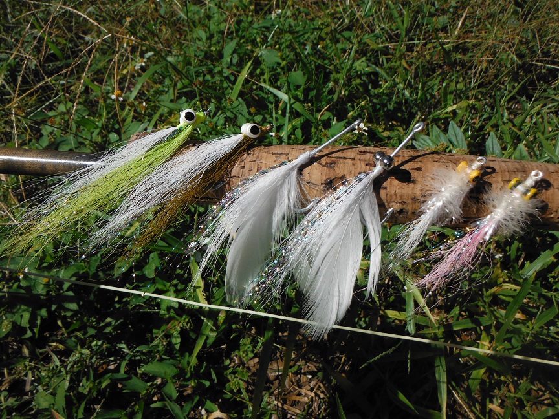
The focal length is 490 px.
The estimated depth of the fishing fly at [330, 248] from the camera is 19.8 centimeters.
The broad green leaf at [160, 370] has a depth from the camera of 23.2 centimeters.
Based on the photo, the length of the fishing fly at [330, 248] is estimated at 9.5 centimeters.
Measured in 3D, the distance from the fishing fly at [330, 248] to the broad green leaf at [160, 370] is 10.4 centimeters.
